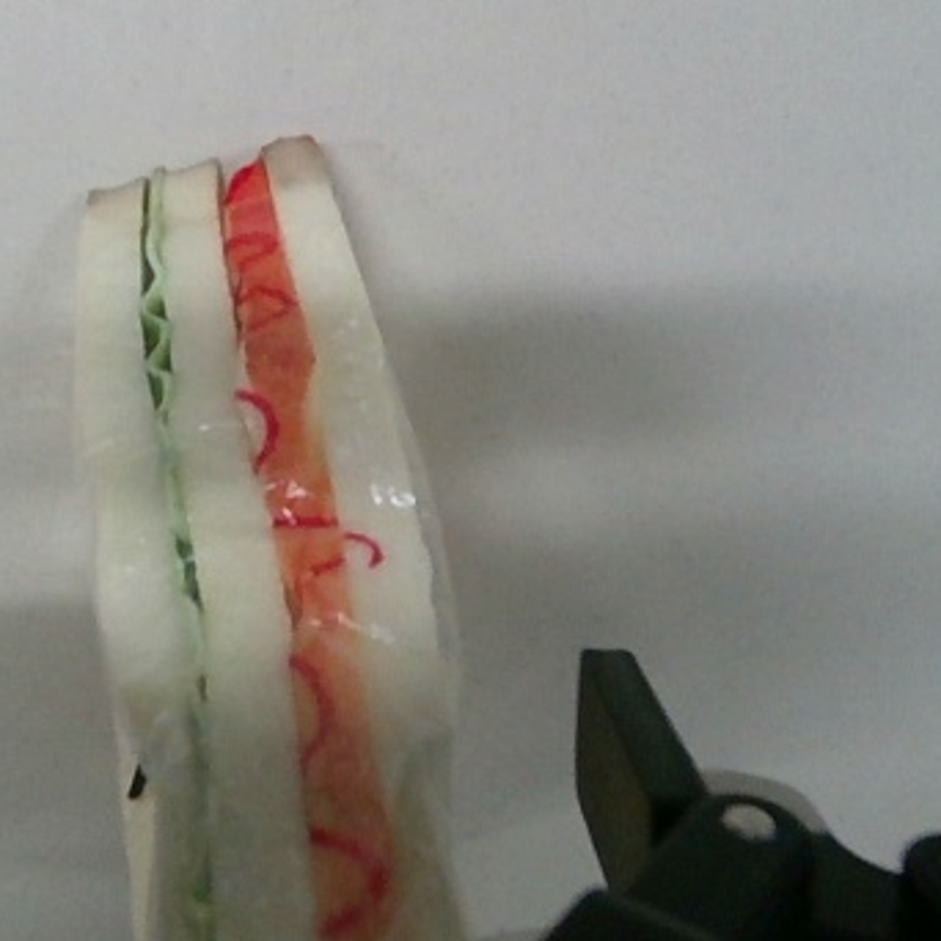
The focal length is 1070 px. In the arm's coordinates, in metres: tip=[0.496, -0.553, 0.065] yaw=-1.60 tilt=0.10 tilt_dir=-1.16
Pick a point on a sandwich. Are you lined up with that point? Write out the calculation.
Sandwich: pixel (260, 587)
Going straight down, the gripper lands at: (277, 667)
Offset right in the image ≈ -0.002 m
Offset up in the image ≈ 0.019 m
Image right, in the arm's axes = (cos(yaw), sin(yaw)) = (cos(-1.60), sin(-1.60)) = (-0.029, -1.000)
Image up, in the arm's axes = (-sin(yaw), cos(yaw)) = (1.000, -0.029)
Move = offset right × image right + offset up × image up = -0.002 × (-0.029, -1.000) + 0.019 × (1.000, -0.029) = (0.019, 0.001) m
Target = tip + move = (0.496, -0.553) + (0.019, 0.001) = (0.515, -0.552) m
Length of the move = √(0.019² + 0.001²) = 0.019 m
Lined up (within 0.02 m)? 0.019 < 0.02, so yes
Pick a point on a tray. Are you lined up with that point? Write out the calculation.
Tray: pixel (791, 34)
Going straight down, the gripper lands at: (277, 667)
Offset right in the image ≈ 0.109 m
Offset up in the image ≈ 0.103 m
Image right, in the arm's axes = (cos(yaw), sin(yaw)) = (cos(-1.60), sin(-1.60)) = (-0.029, -1.000)
Image up, in the arm's axes = (-sin(yaw), cos(yaw)) = (1.000, -0.029)
Move = offset right × image right + offset up × image up = 0.109 × (-0.029, -1.000) + 0.103 × (1.000, -0.029) = (0.100, -0.112) m
Target = tip + move = (0.496, -0.553) + (0.100, -0.112) = (0.596, -0.665) m
Length of the move = √(0.100² + (-0.112)²) = 0.150 m
Lined up (within 0.02 m)? 0.150 ≥ 0.02, so no
